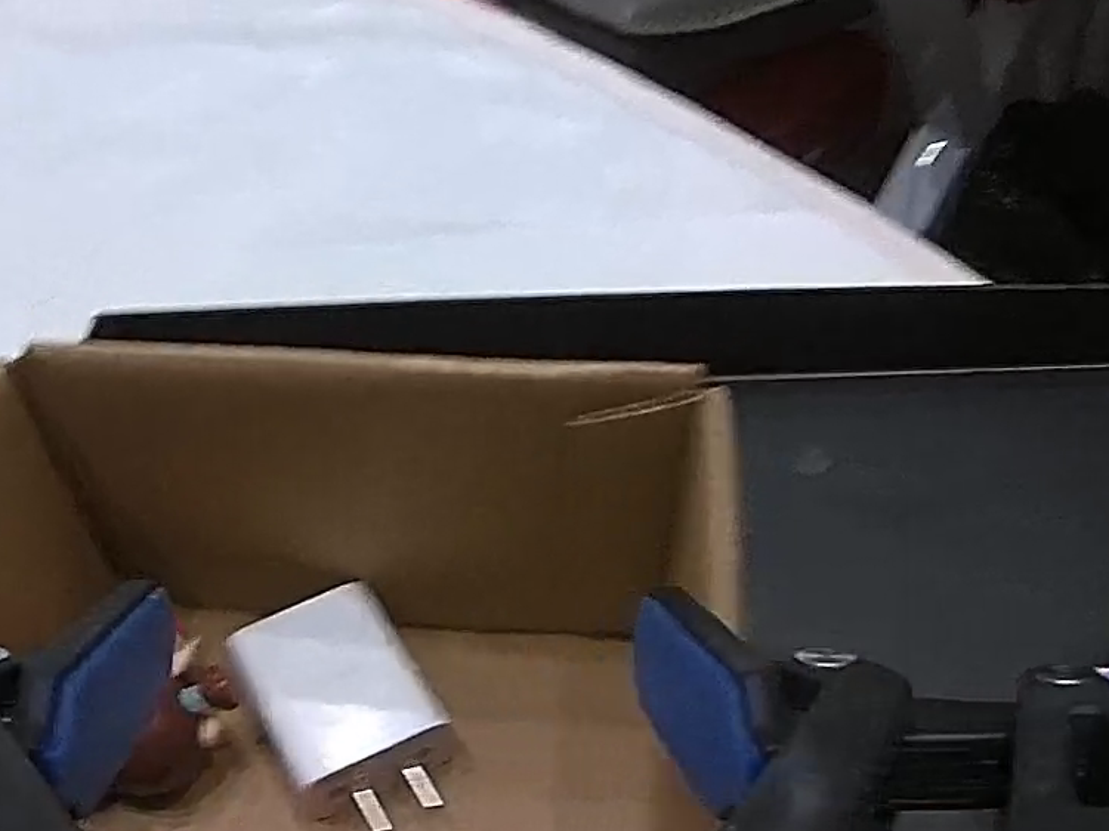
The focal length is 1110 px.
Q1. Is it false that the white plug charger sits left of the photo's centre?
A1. No.

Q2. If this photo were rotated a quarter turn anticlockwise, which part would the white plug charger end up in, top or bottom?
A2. Bottom.

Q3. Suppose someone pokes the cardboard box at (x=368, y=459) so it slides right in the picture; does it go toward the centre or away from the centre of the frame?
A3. Toward the centre.

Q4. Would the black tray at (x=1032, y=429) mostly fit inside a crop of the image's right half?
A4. Yes.

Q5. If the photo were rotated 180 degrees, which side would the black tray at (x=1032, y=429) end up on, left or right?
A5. Left.

